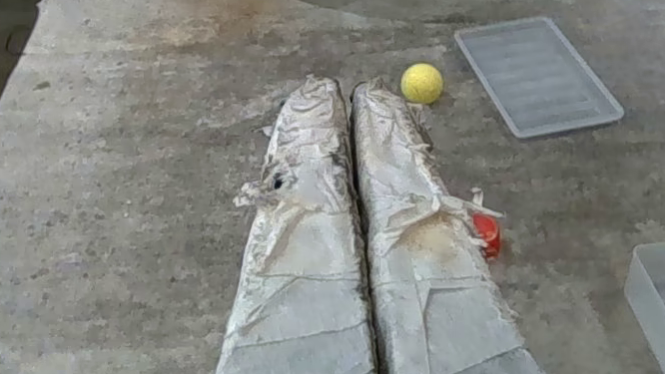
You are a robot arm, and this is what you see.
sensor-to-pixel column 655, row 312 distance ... 763 mm
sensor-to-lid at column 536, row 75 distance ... 1082 mm
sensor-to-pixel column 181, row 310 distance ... 817 mm
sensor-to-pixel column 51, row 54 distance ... 1150 mm
